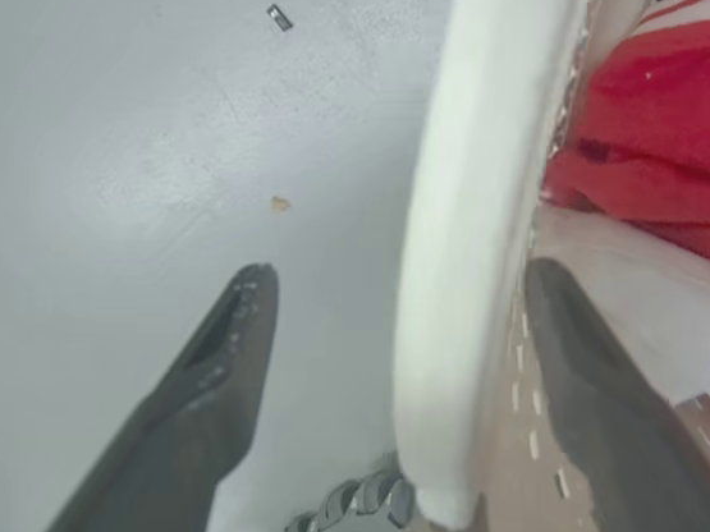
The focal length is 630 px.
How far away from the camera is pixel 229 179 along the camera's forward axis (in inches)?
9.87

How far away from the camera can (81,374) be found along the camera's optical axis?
293 millimetres

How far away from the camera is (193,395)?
82mm

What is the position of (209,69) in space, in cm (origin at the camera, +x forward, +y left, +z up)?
(23.2, 5.3, 7.2)

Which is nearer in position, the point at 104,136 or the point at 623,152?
the point at 623,152

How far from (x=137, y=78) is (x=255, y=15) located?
0.160 feet

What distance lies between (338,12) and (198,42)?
51 millimetres

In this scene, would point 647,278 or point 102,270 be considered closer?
point 647,278

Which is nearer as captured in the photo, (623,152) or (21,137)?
(623,152)

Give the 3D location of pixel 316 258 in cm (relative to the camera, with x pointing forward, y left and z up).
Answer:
(25.7, 1.5, 0.3)

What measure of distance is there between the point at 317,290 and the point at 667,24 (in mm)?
162

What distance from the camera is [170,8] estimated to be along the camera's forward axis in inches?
8.73

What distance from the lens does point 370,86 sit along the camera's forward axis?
0.228 meters

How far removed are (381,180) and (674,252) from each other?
107mm

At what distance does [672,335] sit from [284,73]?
16.0 cm

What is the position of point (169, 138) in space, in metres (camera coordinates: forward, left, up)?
(0.244, 0.070, 0.048)

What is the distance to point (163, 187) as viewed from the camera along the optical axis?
25.4cm

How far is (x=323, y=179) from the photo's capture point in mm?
245

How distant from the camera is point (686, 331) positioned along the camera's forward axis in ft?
0.587

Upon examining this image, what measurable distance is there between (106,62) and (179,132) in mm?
34

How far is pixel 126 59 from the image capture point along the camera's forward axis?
0.753 ft
